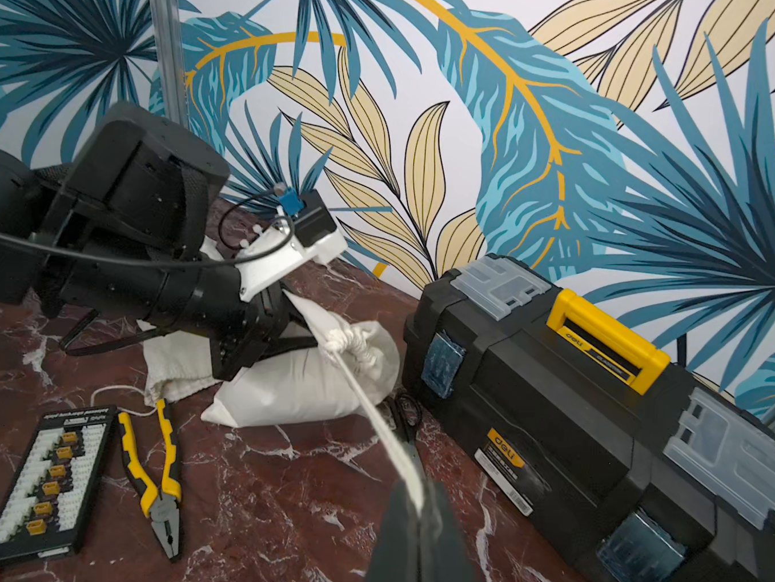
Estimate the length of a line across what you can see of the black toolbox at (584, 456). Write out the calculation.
Actual size ~ 24.9 cm
Opposite edges: (523, 514), (681, 367)
Size in the image = sqrt((681 - 523)**2 + (514 - 367)**2) = 216 px
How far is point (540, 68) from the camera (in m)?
0.540
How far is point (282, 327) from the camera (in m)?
0.307
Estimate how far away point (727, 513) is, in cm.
32.3
